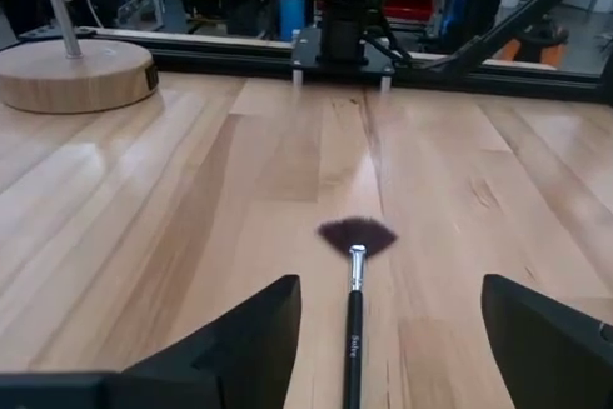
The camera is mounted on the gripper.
the brush seen at [358, 235] sideways correction (cm):
left: 1.0
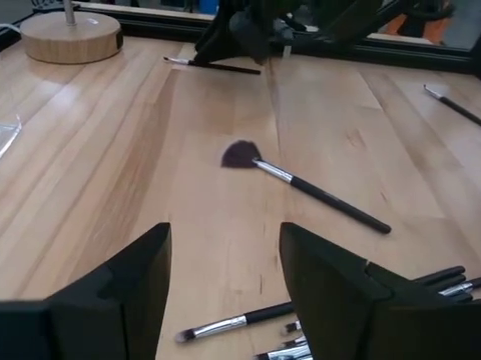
the makeup brush seen at [241, 158] sideways correction (cm):
right: 2.9
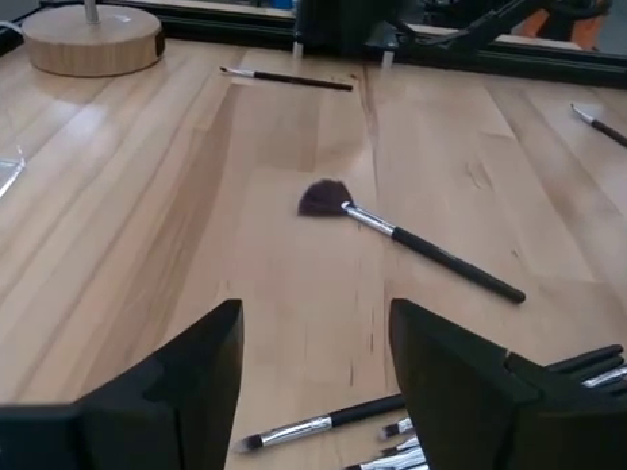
the makeup brush seen at [327, 201] sideways correction (cm):
right: 2.2
